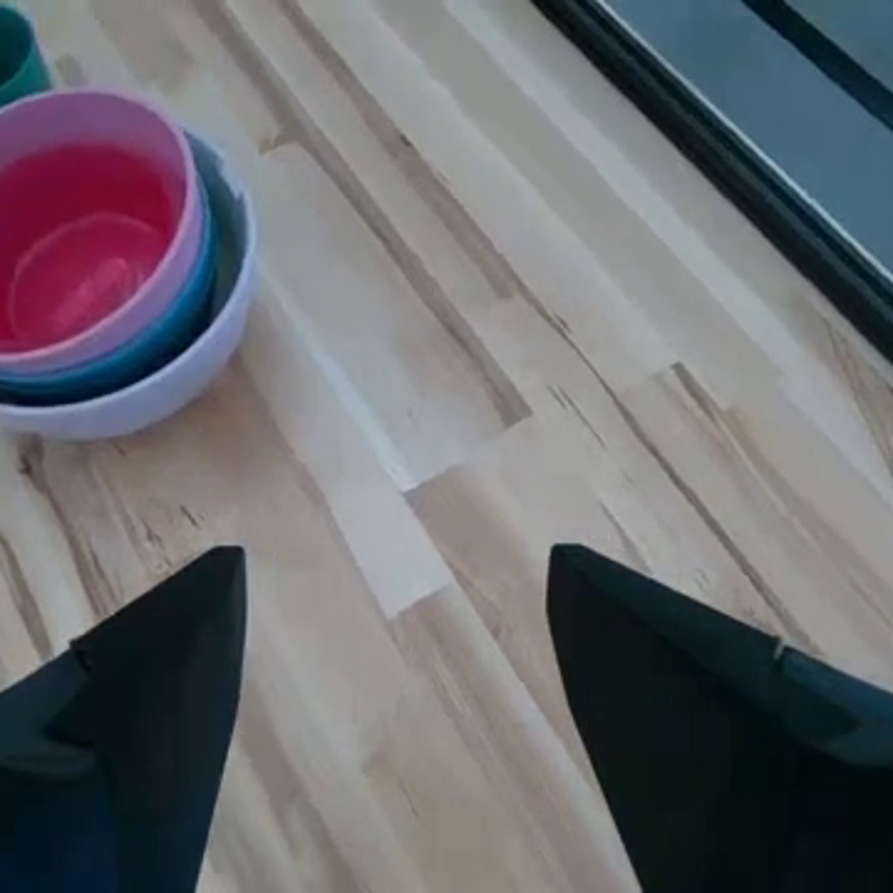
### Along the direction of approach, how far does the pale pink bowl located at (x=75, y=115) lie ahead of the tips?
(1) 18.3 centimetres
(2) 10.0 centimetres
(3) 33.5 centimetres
3

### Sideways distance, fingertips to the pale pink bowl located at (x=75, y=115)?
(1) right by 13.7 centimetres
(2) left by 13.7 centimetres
2

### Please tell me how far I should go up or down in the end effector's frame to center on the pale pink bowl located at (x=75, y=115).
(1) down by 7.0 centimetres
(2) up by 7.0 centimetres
2

